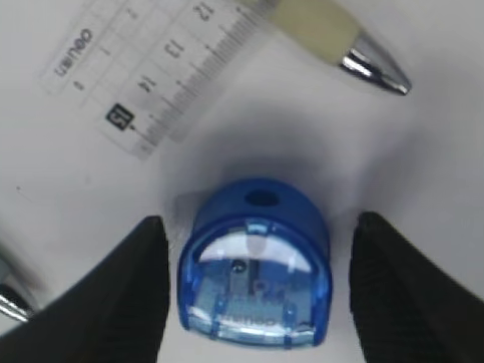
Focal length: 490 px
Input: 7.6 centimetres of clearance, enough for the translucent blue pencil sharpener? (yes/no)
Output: Yes.
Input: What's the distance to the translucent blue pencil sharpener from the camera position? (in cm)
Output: 11 centimetres.
